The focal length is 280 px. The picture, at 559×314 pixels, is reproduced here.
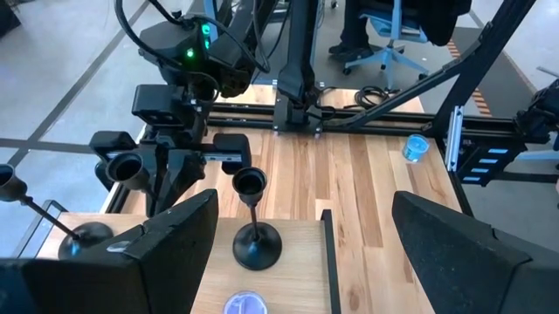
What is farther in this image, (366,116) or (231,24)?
(366,116)

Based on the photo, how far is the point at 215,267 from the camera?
1.235 feet

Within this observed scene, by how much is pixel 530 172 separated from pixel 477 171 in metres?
1.383

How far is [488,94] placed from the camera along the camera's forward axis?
7.247 ft

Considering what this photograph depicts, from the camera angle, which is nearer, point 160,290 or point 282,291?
point 160,290

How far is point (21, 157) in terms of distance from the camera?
67.98 inches

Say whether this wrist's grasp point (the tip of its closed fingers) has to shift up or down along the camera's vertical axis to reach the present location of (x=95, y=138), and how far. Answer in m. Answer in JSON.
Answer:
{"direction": "up", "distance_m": 0.044}

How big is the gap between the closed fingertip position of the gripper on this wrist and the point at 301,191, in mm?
521

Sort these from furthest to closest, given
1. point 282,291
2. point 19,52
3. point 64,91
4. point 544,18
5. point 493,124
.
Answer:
point 544,18
point 19,52
point 64,91
point 493,124
point 282,291

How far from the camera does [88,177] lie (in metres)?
1.637

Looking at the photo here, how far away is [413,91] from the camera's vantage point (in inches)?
24.63

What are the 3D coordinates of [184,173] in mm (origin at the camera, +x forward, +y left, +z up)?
(323, 110, -16)

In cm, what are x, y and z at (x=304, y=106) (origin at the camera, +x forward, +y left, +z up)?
(69.7, -5.7, 12.9)

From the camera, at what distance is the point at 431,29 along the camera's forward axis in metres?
1.777

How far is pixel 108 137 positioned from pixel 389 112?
2.187 ft

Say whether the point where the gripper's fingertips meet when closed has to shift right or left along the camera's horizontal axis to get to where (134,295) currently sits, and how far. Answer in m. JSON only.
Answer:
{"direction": "left", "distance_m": 0.040}

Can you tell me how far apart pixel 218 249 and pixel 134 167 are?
17.1cm

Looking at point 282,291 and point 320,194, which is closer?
point 282,291

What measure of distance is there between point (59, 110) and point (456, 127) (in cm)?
241.4

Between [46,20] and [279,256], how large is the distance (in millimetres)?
3681

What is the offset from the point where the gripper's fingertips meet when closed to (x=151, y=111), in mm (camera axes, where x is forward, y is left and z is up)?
(187, 146, 70)

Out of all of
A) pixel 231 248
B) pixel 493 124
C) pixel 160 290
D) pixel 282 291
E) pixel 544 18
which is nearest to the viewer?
pixel 160 290

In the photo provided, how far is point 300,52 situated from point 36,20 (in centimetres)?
351.6

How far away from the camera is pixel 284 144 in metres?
0.712

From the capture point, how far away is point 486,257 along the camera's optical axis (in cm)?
6.4

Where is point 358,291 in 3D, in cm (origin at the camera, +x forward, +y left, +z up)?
(49.6, -13.6, -23.4)

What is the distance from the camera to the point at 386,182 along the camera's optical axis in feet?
2.111
